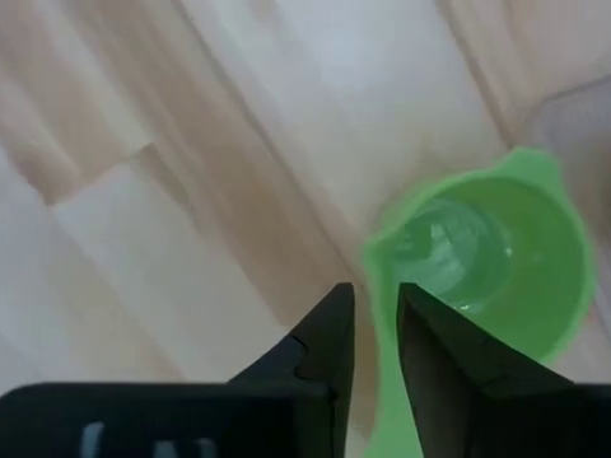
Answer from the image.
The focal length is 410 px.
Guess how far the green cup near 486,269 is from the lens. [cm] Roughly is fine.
Somewhere near 15 cm.
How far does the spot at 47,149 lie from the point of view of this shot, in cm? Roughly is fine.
Maybe 15 cm.
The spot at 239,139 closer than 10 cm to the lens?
nope
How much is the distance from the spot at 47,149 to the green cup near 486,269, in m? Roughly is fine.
roughly 0.17 m
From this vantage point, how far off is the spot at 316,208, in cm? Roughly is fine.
I'd estimate 16 cm.
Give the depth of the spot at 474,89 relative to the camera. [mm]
152 mm from the camera.
